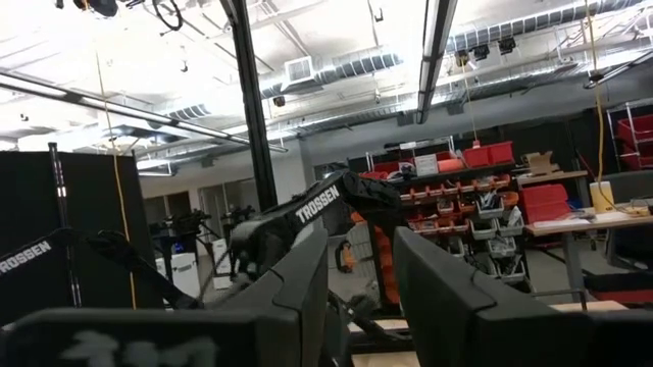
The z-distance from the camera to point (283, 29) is 11.1 feet.
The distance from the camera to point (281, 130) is 16.7 feet.
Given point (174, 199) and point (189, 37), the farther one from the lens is point (174, 199).
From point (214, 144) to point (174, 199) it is 3.3 feet.
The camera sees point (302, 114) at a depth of 16.2 feet.
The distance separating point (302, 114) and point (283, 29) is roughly 5.3 feet.
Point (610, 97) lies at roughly 14.3 feet from the camera.
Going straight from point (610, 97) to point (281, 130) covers 14.9 feet.
